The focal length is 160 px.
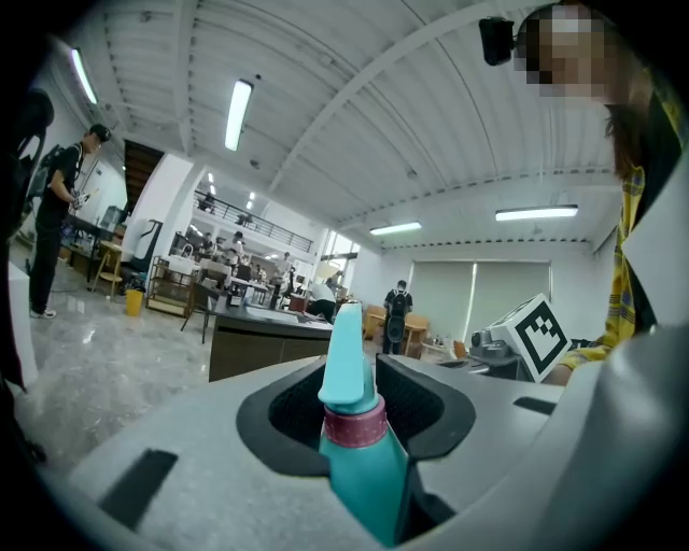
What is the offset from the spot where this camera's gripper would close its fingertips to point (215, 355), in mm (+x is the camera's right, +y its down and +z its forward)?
(-652, 339, 509)

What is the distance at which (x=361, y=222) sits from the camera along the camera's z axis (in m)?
3.522

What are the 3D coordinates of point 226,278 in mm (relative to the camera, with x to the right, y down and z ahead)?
(-2461, 56, 2864)

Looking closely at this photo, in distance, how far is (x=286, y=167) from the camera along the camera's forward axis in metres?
2.246

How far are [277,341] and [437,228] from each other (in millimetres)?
3563

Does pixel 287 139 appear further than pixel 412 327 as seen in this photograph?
No

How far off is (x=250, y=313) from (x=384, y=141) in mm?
2214

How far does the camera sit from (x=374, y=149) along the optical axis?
1.754 m

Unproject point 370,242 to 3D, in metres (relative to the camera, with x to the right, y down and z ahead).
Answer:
(0.684, -0.976, 4.755)

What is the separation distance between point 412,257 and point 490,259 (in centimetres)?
198.5

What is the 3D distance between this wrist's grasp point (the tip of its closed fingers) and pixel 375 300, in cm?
500.1

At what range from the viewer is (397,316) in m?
2.856

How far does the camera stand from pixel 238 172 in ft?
8.236

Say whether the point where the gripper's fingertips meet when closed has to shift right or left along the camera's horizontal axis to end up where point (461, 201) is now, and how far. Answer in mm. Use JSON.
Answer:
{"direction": "right", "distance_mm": 1620}

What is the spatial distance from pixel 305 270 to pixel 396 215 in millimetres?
3189

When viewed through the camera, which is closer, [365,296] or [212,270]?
[212,270]

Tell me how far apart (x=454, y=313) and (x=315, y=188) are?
4096mm

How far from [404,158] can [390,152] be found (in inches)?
7.90

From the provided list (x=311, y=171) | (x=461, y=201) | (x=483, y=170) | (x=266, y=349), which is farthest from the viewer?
(x=311, y=171)

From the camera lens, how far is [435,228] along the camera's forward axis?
3188mm

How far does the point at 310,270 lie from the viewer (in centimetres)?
502.9

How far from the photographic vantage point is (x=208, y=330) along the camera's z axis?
183.0 centimetres

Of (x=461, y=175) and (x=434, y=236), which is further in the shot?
(x=434, y=236)

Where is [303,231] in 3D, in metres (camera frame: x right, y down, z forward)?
(-1.534, -1.495, 5.368)

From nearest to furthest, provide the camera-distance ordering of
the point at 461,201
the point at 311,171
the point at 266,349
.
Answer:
the point at 266,349 < the point at 461,201 < the point at 311,171

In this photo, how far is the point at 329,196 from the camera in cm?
310.7

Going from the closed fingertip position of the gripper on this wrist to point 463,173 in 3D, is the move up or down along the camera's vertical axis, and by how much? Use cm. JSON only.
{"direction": "up", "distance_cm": 137.9}
